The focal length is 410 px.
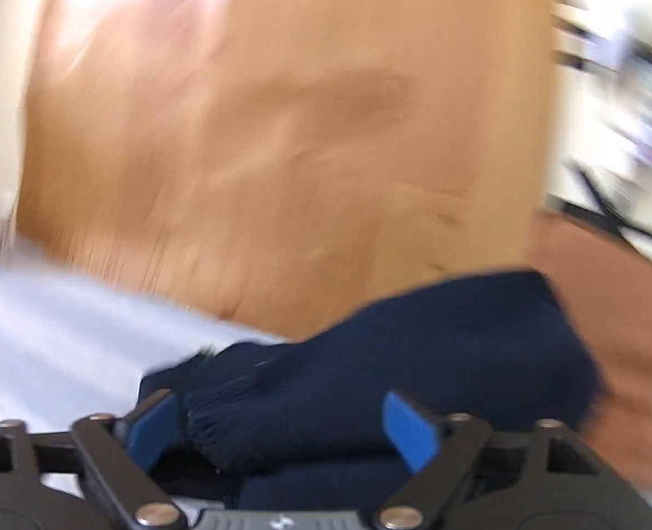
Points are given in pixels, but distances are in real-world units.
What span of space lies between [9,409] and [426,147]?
1.913 feet

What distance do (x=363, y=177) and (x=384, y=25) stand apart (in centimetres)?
23.9

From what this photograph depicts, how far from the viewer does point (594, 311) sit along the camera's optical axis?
536mm

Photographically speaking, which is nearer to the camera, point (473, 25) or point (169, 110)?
point (473, 25)

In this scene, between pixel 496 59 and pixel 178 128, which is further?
pixel 178 128

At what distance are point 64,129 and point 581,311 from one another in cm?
94.6

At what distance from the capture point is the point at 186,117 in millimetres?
604

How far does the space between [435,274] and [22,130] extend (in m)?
0.833

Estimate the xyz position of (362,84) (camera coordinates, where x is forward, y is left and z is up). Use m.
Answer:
(0.558, -0.059, 0.263)

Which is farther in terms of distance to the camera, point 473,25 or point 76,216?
point 76,216

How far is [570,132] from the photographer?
51.9 centimetres

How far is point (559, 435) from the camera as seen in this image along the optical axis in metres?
0.079

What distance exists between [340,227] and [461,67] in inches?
12.01

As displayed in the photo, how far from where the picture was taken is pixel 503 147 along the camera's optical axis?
1.777 feet

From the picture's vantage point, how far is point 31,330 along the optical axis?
0.356m

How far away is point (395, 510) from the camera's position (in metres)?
0.055

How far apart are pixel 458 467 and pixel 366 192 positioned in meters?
0.543

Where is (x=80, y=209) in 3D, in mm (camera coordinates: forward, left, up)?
(668, 454, 113)

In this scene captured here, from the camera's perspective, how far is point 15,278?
466mm

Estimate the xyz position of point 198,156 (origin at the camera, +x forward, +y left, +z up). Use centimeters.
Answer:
(61.6, 19.8, 17.6)

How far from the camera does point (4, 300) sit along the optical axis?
0.400 m
